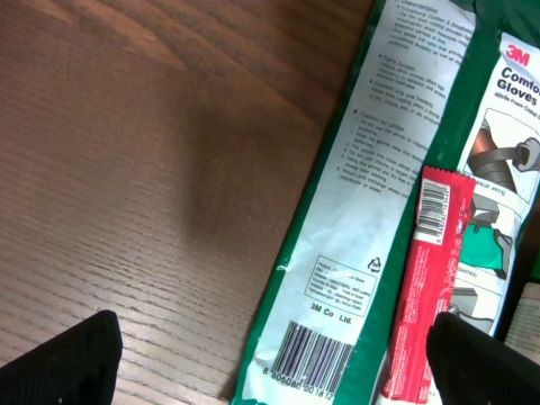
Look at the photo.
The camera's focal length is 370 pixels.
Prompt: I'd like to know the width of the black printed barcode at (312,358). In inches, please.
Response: 1.4 inches.

